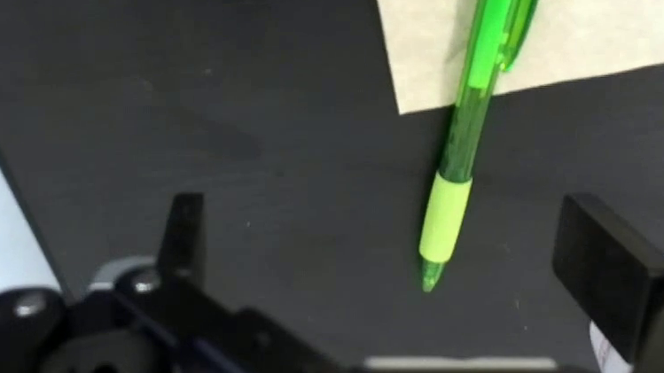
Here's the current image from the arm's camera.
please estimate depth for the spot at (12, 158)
about 19.4 cm
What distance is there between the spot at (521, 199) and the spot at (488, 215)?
about 1.1 cm
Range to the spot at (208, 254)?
about 22.0 cm
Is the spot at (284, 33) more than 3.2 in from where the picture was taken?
yep
